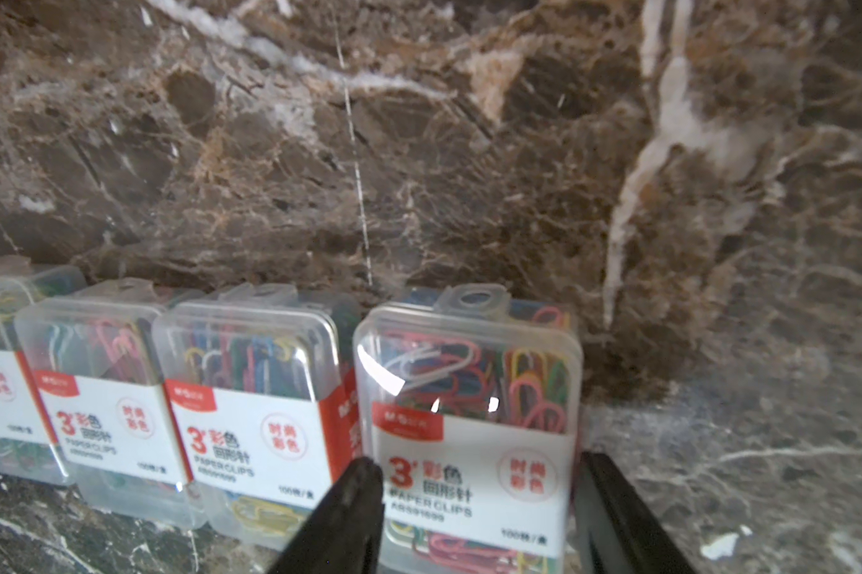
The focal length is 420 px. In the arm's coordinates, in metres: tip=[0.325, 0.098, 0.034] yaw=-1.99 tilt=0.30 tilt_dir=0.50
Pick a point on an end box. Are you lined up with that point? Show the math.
End box: at (469, 417)
Spot straight below the gripper: (481, 477)
Offset right in the image ~ -0.002 m
Offset up in the image ~ 0.015 m
Image right, in the arm's axes = (cos(yaw), sin(yaw)) = (cos(-1.99), sin(-1.99)) = (-0.407, -0.913)
Image up, in the arm's axes = (-sin(yaw), cos(yaw)) = (0.913, -0.407)
Move = offset right * image right + offset up * image up = -0.002 * (-0.407, -0.913) + 0.015 * (0.913, -0.407) = (0.015, -0.004) m
New position = tip + move = (0.325, 0.098) + (0.015, -0.004) = (0.340, 0.094) m
Distance to move = sqrt(0.015**2 + (-0.004)**2) = 0.016 m
Lined up (within 0.02 m)? 0.016 < 0.02, so yes
